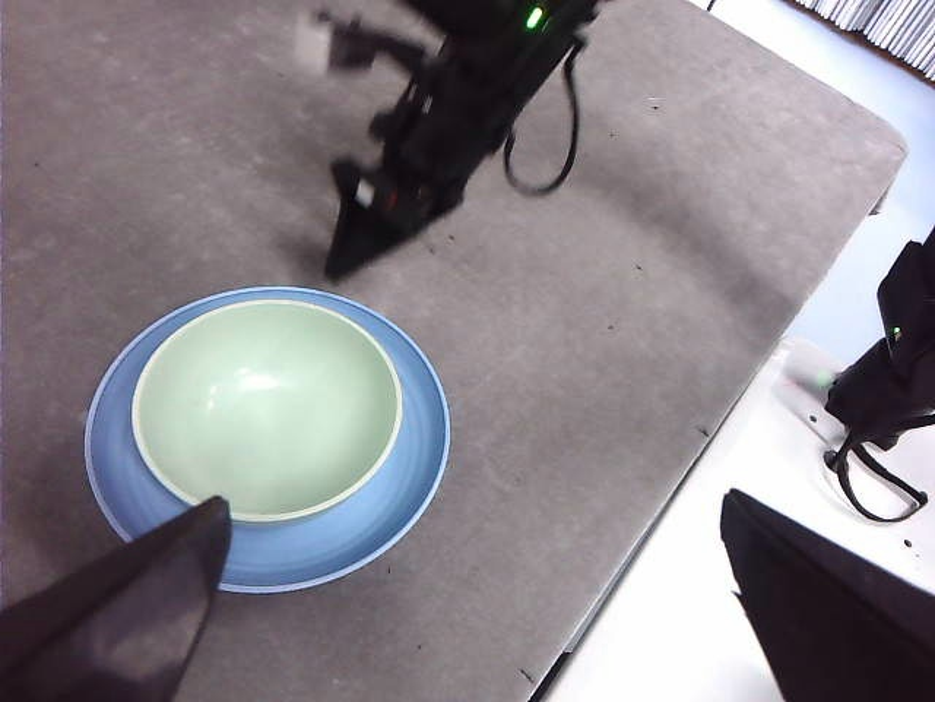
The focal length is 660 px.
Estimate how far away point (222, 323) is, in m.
0.354
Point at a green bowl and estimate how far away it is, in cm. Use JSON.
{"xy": [266, 405], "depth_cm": 37.0}
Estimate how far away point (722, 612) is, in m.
0.405
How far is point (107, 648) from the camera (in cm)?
8.8
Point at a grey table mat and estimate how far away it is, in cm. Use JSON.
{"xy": [614, 293], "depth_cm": 54.4}
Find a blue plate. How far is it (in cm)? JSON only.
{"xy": [402, 474], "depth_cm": 34.9}
